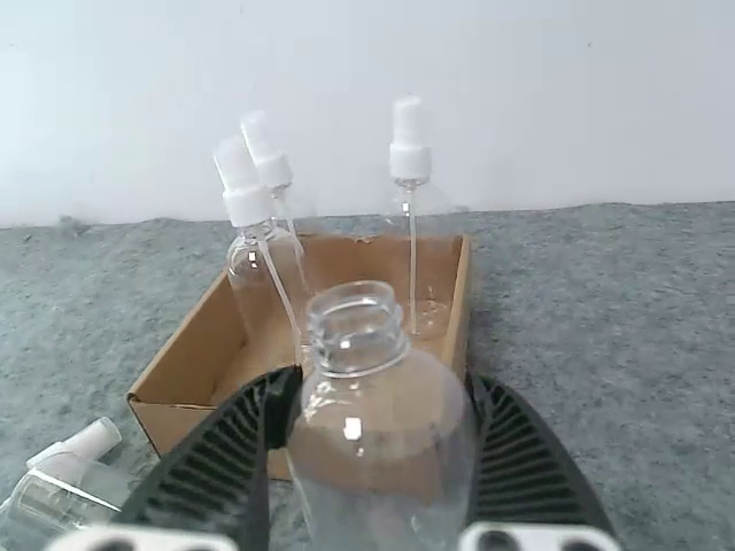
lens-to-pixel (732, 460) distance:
22 centimeters
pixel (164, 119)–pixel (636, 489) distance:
44 centimeters
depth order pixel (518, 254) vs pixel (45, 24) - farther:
pixel (45, 24)
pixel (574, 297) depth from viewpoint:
32 centimeters
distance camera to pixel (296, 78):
41 centimeters
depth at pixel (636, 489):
22 centimeters
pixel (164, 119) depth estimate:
46 centimeters
